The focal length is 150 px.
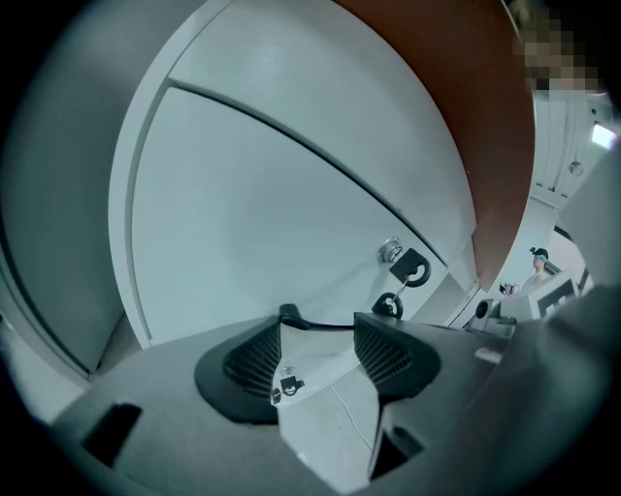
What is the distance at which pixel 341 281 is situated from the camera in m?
0.113

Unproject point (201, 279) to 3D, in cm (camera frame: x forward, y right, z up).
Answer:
(7.7, -7.2, -2.1)

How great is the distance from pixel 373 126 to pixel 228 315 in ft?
0.539

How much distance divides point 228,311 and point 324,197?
0.342ft

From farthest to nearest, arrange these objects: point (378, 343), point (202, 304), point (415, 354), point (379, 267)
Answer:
point (379, 267) > point (202, 304) > point (378, 343) > point (415, 354)

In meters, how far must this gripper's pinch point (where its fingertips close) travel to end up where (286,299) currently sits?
0.033

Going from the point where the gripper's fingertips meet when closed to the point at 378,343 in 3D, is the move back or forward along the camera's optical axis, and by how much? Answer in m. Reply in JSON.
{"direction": "back", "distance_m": 0.048}

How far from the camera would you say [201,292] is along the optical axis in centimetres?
8.0

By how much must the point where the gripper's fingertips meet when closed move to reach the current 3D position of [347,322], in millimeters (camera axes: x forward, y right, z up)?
(34, 27, -28)

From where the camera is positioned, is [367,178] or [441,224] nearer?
[367,178]

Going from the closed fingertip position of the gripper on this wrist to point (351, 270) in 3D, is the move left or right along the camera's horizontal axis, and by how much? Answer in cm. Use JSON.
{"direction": "right", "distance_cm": 2.1}

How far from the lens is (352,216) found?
0.303 ft

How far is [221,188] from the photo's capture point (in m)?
0.062

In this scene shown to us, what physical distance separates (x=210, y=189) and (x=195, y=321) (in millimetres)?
98

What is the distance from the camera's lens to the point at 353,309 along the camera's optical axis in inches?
5.38

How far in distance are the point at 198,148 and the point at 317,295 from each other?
120 mm

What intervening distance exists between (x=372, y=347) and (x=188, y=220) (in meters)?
0.120

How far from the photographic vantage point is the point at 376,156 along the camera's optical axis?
74mm

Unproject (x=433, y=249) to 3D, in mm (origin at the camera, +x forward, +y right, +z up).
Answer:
(144, 137, -4)

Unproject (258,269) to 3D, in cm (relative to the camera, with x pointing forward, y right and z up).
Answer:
(8.7, -3.6, -1.5)

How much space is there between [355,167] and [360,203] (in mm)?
24

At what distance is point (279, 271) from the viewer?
0.092 meters

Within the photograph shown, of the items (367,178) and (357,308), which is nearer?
(367,178)

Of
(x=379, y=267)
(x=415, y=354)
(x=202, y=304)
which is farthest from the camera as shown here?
(x=379, y=267)

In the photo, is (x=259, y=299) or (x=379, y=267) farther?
(x=379, y=267)

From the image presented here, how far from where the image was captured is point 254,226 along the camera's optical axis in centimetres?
7.5

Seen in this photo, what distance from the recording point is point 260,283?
0.300 ft
